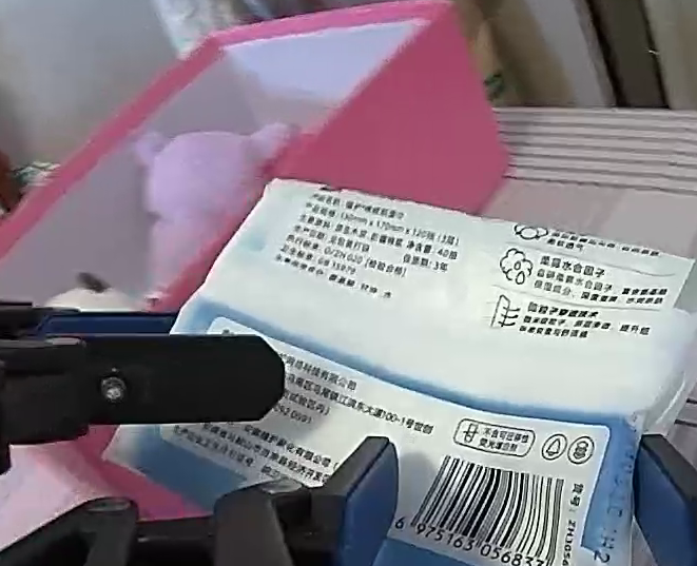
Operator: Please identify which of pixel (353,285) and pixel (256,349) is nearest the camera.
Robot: pixel (256,349)
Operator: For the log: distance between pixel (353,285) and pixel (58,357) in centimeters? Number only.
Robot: 8.0
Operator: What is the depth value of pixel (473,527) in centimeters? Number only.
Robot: 14.0
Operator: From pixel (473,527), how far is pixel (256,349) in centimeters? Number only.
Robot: 5.8
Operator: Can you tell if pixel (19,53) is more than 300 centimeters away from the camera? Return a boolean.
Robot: False
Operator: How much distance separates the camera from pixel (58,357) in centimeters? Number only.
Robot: 13.8
